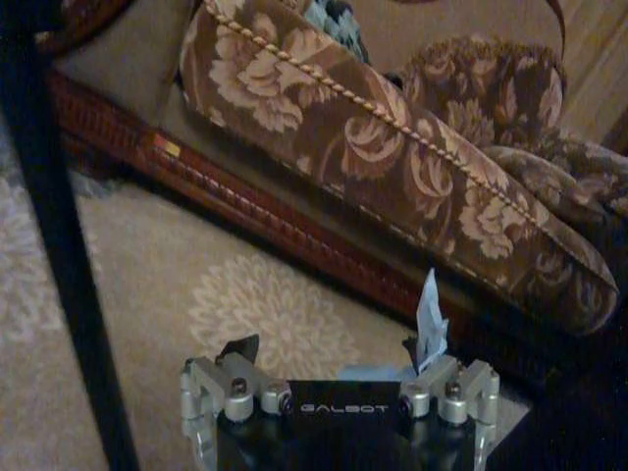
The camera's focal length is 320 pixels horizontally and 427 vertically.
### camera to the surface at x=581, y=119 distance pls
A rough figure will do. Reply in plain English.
The camera sees the surface at x=581, y=119 at a depth of 1.82 meters.

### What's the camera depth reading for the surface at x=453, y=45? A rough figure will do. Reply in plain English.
The camera sees the surface at x=453, y=45 at a depth of 1.31 meters.

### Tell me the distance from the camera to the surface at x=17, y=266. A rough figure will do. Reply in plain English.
As far as I can tell, the surface at x=17, y=266 is 0.53 meters from the camera.

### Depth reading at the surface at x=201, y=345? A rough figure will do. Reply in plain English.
The surface at x=201, y=345 lies at roughly 0.62 meters from the camera.

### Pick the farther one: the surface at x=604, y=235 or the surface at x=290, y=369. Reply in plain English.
Between the surface at x=604, y=235 and the surface at x=290, y=369, the greater distance from the camera belongs to the surface at x=604, y=235.

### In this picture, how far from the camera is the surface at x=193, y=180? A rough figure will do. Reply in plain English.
The surface at x=193, y=180 sits 0.76 meters from the camera.

